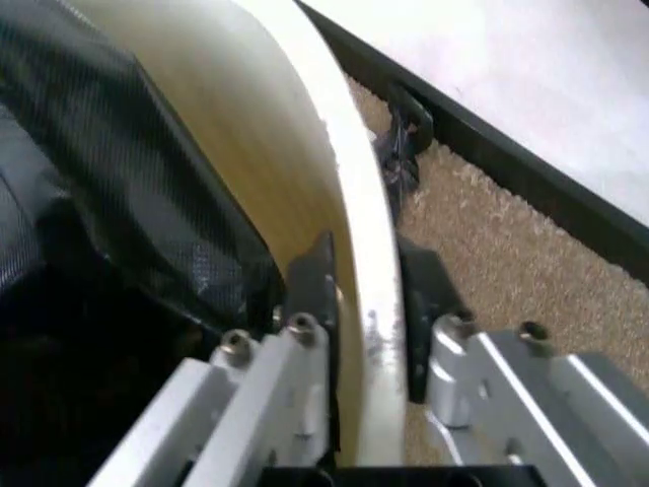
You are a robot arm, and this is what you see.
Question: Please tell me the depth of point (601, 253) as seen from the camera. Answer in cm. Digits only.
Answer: 30.1

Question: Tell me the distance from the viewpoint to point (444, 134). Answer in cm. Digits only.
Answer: 35.2

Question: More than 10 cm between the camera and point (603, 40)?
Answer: yes

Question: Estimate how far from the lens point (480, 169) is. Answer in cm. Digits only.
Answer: 34.9

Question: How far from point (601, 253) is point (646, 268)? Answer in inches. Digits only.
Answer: 1.2

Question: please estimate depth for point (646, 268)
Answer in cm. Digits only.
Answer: 27.6

